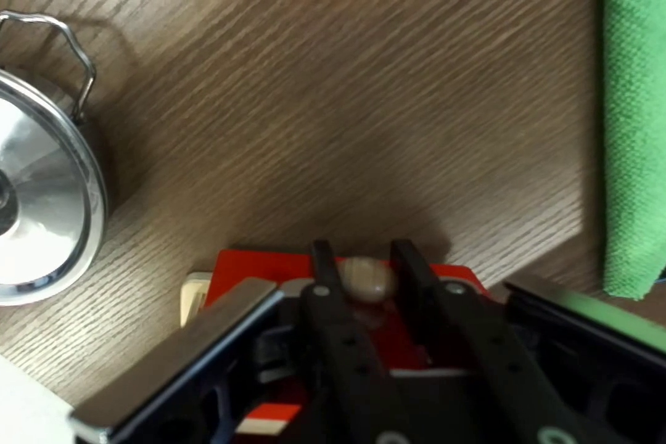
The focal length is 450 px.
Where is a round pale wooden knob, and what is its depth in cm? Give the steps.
Location: (369, 280)
Edge pixels: (366, 256), (366, 303)
Size in pixels = 303 - 256 = 47 px
Physical size: about 1.8 cm
Distance from the camera = focal length * physical size / size in pixels = 450 * 1.8 / 47 = 17.2 cm
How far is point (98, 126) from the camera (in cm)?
19.4
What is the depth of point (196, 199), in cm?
20.8
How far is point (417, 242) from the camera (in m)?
0.21
